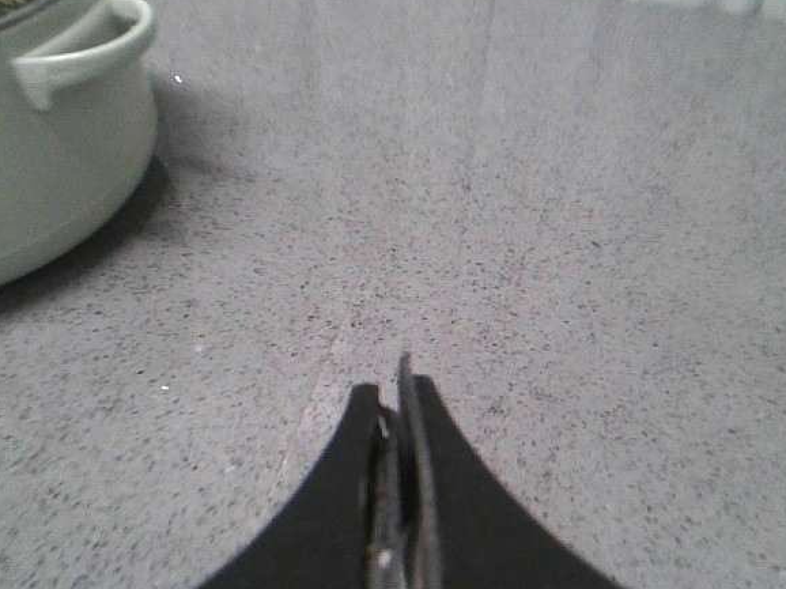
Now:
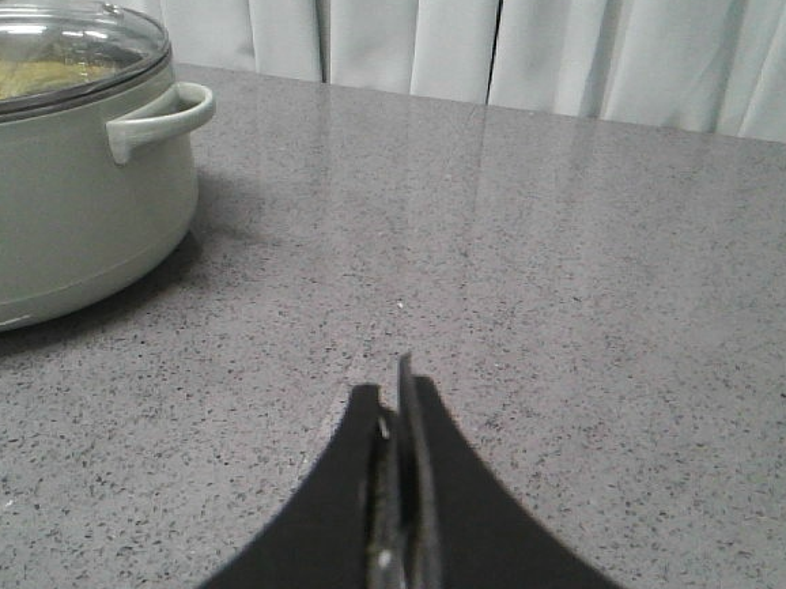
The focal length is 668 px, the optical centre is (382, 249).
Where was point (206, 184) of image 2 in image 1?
[167, 100]
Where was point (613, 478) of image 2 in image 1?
[634, 476]
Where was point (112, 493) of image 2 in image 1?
[66, 507]
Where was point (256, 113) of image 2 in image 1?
[228, 1]
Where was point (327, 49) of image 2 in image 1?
out of view
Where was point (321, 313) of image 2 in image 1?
[303, 269]
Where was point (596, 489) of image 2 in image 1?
[613, 490]
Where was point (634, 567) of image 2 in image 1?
[654, 588]
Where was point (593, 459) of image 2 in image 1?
[611, 452]
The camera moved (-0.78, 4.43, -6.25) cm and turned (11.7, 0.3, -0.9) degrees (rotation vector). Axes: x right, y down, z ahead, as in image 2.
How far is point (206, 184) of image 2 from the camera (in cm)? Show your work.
Match in image 1: (167, 100)
Lens distortion: small
With the camera's turn undone = (167, 100) rotated by (-11.7, -0.3, 0.9) degrees = (170, 235)
Shift in y = 235 - 184 = 51 px
Pixels from centre = 235 - 249 = -14 px
Depth = (focal length * move down - pixels from centre * move ahead) / shift = (668 * 4.43 - (-14) * (-6.25)) / 51 = (2959.24 - 87.5) / 51 = 2871.74 / 51 = 56.3 cm
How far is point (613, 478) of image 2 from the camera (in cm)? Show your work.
Match in image 1: (634, 476)
Lens distortion: small
With the camera's turn undone = (634, 476) rotated by (-11.7, -0.3, 0.9) degrees = (650, 646)
Shift in y = 646 - 478 = 168 px
Pixels from centre = 646 - 249 = 397 px
Depth = (focal length * move down - pixels from centre * move ahead) / shift = (668 * 4.43 - 397 * (-6.25)) / 168 = (2959.24 - (-2481.25)) / 168 = 5440.49 / 168 = 32.4 cm
